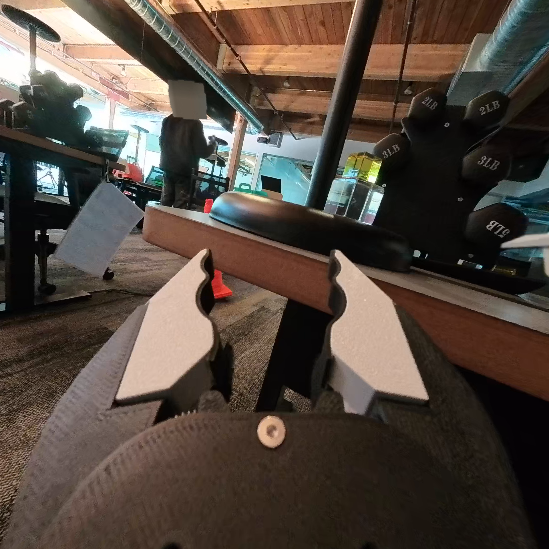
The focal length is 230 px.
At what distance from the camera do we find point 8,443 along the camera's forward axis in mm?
585

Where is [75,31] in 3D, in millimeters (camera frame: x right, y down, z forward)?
(-4154, -5079, 4811)

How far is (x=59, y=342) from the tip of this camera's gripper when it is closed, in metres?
1.24

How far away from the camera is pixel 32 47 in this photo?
91.92 inches

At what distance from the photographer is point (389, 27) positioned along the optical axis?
302.7cm

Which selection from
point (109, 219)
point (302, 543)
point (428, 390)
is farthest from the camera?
point (109, 219)

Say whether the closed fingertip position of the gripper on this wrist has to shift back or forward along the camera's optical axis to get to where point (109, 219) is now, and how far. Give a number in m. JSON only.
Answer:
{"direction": "forward", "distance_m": 1.064}

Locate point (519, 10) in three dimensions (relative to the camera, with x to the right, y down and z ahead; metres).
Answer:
(1.832, -1.968, 1.719)

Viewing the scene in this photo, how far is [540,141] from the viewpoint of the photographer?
413.2 centimetres

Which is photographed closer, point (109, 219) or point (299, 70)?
point (109, 219)

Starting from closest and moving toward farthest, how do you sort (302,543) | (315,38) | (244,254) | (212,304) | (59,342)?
(302,543) → (212,304) → (244,254) → (59,342) → (315,38)

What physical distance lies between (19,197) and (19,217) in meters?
0.08

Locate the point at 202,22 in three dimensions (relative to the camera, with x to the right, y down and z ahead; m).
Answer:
(-1.167, -4.106, 3.753)

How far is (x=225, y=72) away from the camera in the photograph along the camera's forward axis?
4.44 meters

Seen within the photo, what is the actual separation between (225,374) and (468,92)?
3.81m

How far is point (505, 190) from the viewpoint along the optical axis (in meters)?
4.90

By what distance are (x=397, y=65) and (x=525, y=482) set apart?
4682 mm

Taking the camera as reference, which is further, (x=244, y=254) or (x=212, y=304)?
(x=244, y=254)

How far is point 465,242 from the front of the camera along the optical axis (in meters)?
0.42

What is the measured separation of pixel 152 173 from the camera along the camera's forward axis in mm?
4561

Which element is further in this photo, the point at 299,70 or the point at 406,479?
the point at 299,70

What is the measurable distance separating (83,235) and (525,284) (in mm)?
1514

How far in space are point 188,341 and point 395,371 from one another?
0.06 meters

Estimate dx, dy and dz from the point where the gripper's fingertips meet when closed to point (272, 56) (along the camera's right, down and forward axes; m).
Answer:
(-0.037, -3.712, 3.780)

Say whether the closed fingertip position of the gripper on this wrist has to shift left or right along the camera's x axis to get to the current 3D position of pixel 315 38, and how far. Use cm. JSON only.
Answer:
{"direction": "right", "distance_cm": 62.4}

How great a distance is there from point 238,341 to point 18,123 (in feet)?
4.46

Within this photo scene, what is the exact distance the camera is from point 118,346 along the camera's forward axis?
0.240 feet
